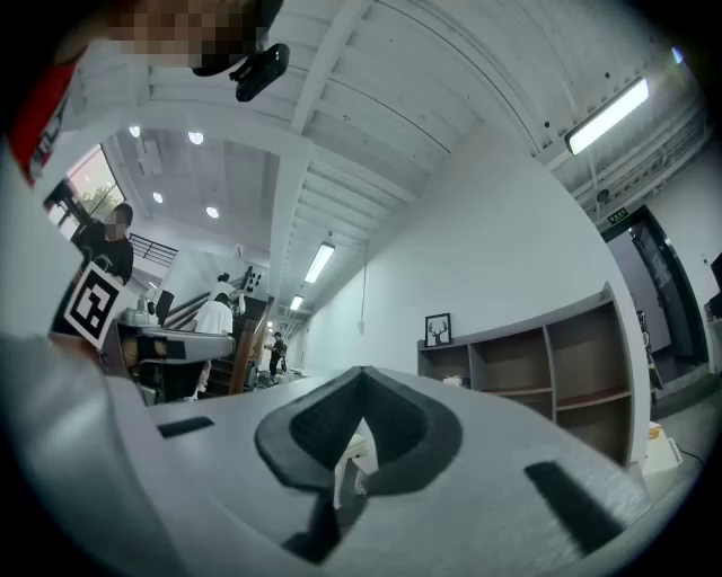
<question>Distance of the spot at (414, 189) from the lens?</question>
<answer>Roughly 1547 millimetres</answer>
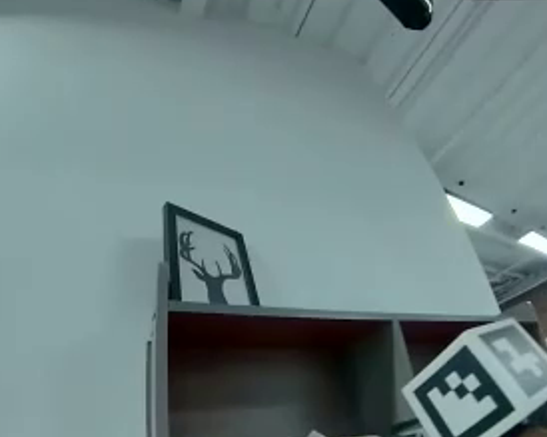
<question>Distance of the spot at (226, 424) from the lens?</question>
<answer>Roughly 327 millimetres</answer>
